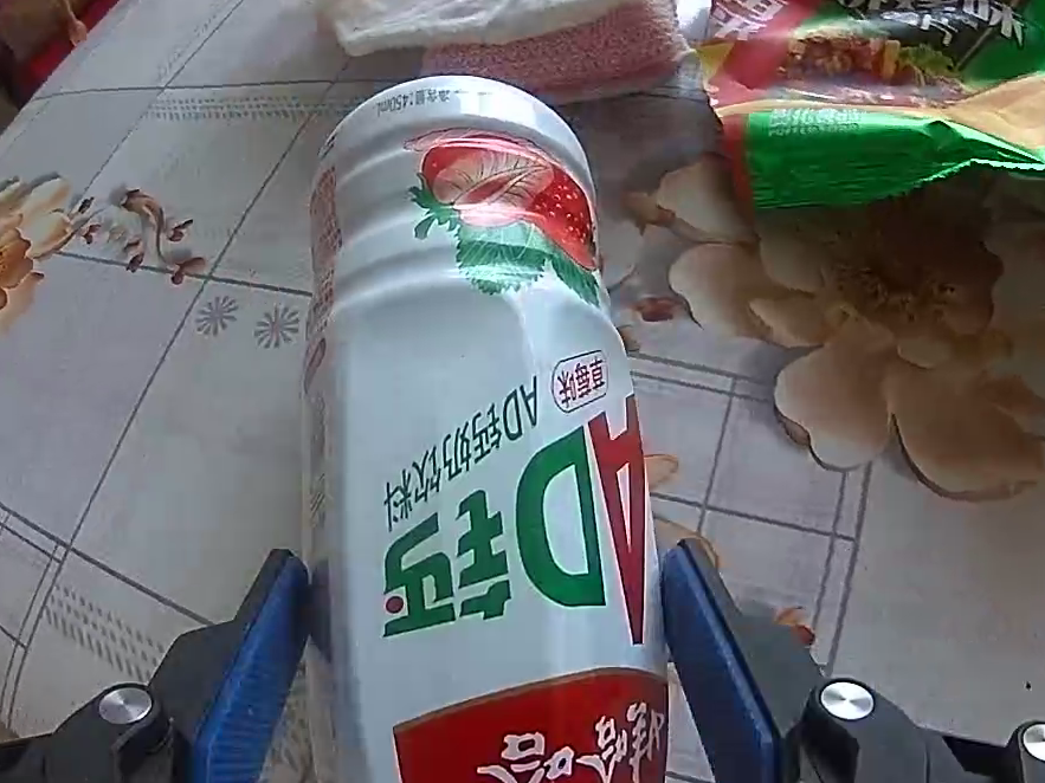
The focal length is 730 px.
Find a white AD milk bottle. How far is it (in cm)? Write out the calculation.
Location: (475, 455)
Edges: (313, 607), (660, 595)
Apparent size = sqrt((660 - 313)^2 + (607 - 595)^2) = 347 px
Real size: about 5.2 cm
Distance from the camera = focal length * real size / apparent size = 730 * 5.2 / 347 = 10.9 cm
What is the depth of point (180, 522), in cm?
16.6
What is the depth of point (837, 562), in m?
0.124
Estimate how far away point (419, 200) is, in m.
0.123
